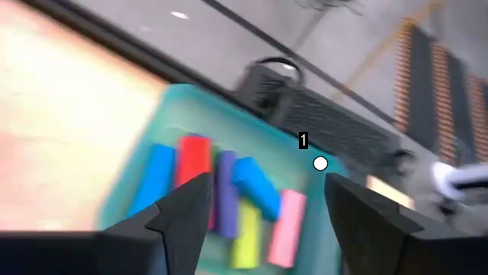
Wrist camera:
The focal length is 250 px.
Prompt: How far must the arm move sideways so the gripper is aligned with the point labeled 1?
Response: Right: 6.7 cm

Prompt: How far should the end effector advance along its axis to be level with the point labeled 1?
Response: 13.6 cm

